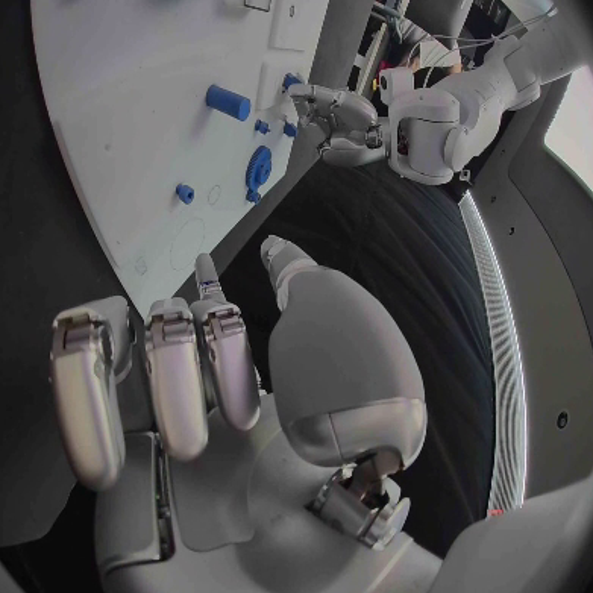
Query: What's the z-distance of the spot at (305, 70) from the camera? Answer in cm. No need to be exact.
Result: 26 cm
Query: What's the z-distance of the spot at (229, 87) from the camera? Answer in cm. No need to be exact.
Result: 14 cm
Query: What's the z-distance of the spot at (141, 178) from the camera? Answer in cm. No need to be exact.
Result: 11 cm
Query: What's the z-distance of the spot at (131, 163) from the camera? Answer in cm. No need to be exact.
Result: 9 cm
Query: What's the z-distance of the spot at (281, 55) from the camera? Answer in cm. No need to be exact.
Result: 19 cm
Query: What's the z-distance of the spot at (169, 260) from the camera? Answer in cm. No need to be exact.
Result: 20 cm
